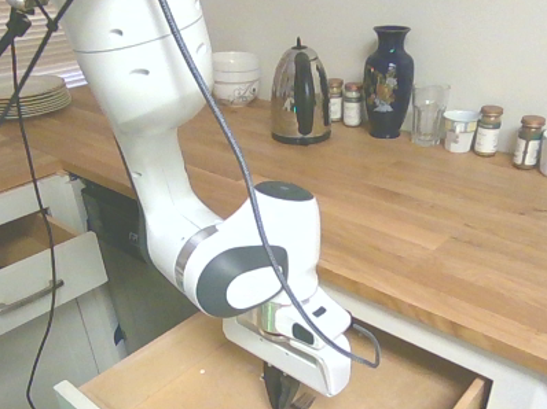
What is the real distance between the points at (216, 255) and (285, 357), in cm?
20.9
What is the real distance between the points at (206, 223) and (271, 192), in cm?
7.9
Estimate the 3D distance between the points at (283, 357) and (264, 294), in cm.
14.9
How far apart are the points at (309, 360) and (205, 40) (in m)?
0.391
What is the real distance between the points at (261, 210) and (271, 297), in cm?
9.5
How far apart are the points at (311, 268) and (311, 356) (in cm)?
11.4
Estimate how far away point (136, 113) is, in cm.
43.6
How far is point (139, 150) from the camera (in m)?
0.544
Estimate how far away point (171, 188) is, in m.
0.601
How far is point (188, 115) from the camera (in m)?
0.464
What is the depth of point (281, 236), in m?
0.585
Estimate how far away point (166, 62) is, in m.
0.413
